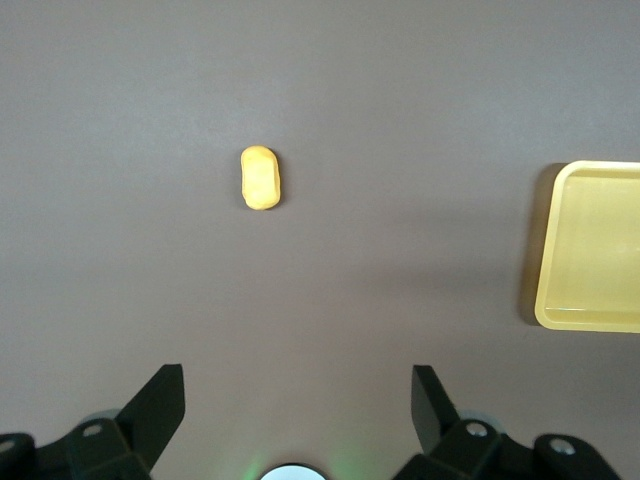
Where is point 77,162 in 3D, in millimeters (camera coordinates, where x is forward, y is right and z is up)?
(591, -378, 126)

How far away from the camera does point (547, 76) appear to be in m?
0.554

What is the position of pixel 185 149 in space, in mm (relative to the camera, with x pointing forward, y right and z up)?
(586, -209, 144)

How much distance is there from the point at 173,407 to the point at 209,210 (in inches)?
19.26

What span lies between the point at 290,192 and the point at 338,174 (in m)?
0.078

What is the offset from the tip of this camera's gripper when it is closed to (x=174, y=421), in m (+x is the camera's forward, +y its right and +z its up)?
(-0.023, -0.044, -0.003)

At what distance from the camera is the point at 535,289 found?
610 mm

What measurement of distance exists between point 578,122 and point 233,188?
52.3 cm

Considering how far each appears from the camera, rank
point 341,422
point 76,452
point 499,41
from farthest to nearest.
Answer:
point 341,422, point 499,41, point 76,452

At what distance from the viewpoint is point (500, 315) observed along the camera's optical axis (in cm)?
61.9

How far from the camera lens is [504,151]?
57.7cm

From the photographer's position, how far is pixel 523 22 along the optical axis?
0.541 metres

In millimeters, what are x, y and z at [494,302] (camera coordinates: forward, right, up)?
(616, 273, -93)

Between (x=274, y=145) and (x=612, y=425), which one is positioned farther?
(x=612, y=425)

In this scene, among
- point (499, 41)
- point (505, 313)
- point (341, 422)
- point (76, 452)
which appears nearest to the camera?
point (76, 452)

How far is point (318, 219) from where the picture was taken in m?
0.602

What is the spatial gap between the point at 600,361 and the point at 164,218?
0.739 meters

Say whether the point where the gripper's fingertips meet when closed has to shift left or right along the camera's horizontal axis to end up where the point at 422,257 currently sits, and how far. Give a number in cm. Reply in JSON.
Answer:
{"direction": "right", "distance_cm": 16.6}

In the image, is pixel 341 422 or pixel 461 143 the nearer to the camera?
pixel 461 143

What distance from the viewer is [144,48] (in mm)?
558

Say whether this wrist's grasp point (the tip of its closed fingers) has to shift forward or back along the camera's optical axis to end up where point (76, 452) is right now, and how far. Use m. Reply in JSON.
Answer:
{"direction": "back", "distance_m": 0.068}

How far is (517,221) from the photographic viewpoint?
1.949 ft

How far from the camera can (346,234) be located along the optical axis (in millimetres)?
604

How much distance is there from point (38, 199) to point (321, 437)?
60.6 centimetres

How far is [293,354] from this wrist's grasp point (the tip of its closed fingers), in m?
0.493

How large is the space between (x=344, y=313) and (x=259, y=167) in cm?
26.5
